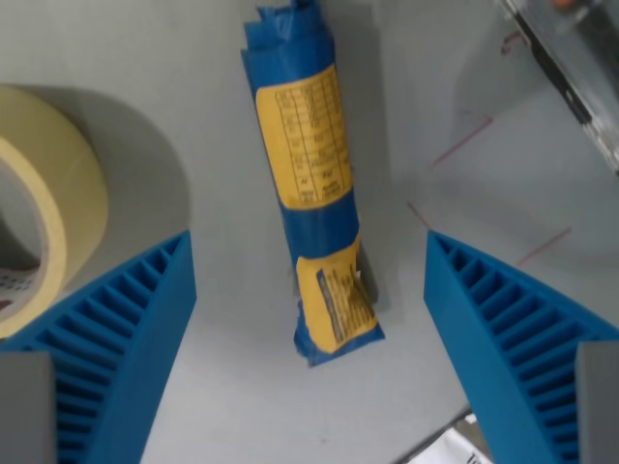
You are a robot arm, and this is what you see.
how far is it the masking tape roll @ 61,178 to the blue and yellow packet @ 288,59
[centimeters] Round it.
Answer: 10 cm
